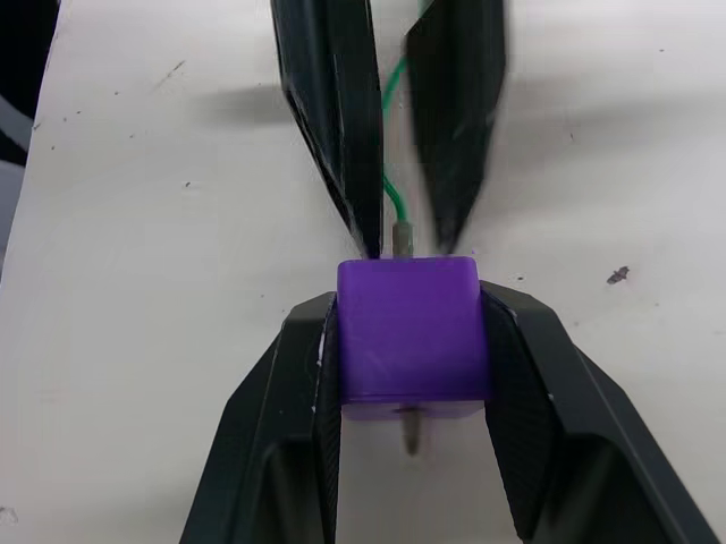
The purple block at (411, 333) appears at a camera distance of 82 mm.
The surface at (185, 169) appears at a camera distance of 137 mm.
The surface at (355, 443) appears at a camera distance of 95 mm.
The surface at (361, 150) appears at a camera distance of 88 mm.
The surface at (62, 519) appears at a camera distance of 97 mm.
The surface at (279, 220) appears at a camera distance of 128 mm.
